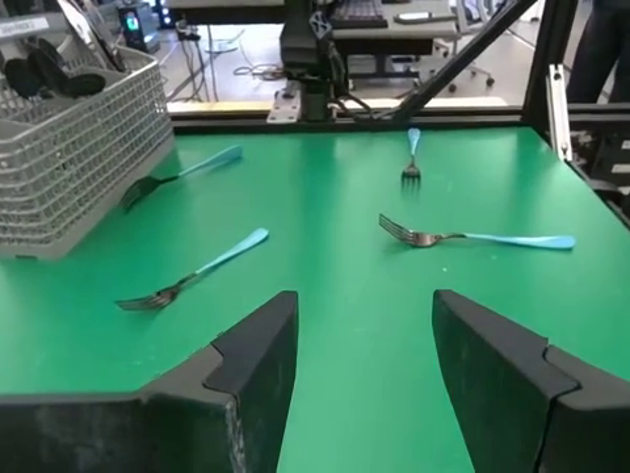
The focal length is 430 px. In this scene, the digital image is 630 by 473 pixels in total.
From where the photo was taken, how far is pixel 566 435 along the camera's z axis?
0.055 m

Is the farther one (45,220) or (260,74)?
(260,74)

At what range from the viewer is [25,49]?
0.487 m

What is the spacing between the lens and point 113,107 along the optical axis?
0.534 m

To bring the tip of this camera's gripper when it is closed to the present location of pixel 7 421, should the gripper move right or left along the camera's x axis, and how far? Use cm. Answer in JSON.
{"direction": "left", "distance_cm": 4.0}

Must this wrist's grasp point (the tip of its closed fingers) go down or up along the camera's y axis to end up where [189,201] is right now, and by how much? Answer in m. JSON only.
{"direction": "up", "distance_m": 0.064}

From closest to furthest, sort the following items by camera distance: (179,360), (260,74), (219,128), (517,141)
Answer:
(179,360)
(517,141)
(219,128)
(260,74)

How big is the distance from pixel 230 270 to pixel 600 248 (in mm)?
379

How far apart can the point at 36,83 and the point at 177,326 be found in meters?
0.337

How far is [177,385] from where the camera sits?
61 millimetres

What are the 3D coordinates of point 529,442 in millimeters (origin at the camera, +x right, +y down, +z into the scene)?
(33, 32, 64)

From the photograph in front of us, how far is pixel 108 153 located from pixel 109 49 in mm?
192

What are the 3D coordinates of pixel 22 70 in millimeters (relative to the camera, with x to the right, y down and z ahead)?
(-320, -182, 478)

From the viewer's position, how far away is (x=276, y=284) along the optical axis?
16.22 inches

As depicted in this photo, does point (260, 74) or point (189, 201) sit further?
point (260, 74)

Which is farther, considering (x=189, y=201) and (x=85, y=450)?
(x=189, y=201)

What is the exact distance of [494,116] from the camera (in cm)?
70.3

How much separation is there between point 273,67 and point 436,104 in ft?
10.079

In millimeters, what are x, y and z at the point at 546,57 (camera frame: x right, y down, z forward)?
(349, -270, 626)

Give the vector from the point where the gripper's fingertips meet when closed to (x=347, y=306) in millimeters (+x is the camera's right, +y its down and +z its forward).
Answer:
(15, 43, 272)

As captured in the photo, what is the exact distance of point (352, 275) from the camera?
41.6 cm

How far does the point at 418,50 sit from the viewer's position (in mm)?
1135

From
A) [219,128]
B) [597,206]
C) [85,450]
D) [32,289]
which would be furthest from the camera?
[219,128]

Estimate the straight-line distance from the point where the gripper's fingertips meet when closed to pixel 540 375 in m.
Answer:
0.049

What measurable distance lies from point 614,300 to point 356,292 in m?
0.230

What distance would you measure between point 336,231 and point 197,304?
170 millimetres

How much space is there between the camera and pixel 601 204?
490mm
